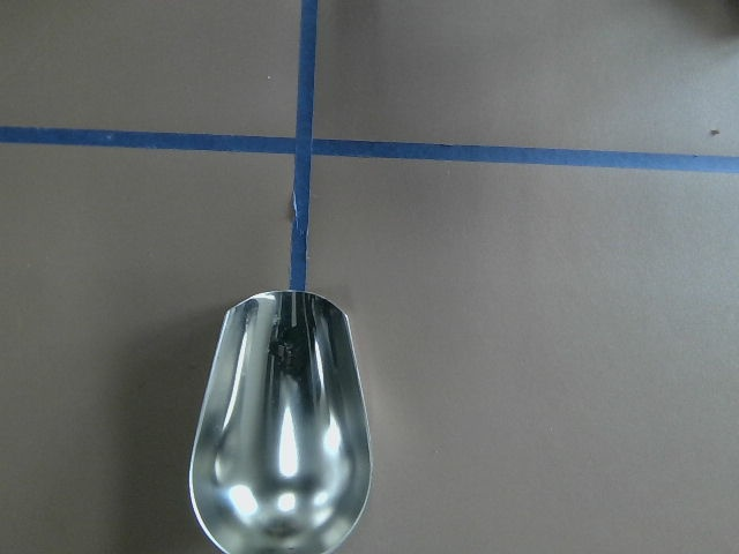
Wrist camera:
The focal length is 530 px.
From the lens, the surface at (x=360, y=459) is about 304 millimeters away.
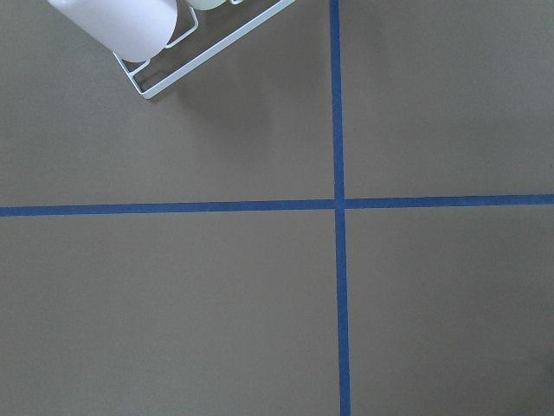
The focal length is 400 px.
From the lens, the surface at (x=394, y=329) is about 389 millimeters away.
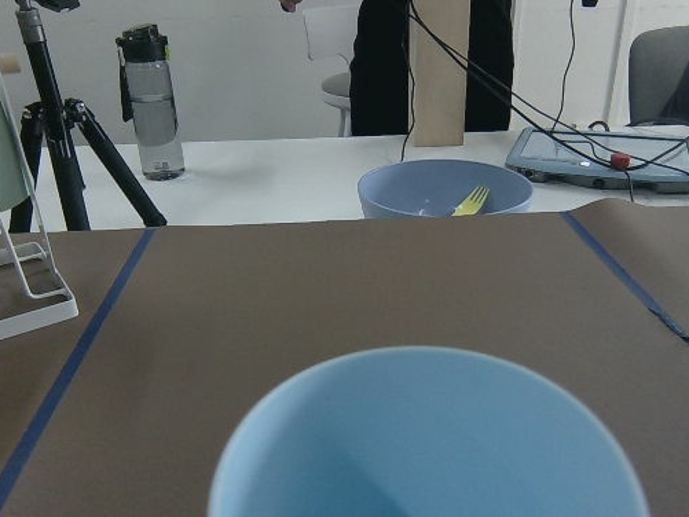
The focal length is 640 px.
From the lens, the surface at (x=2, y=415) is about 369 millimeters away.
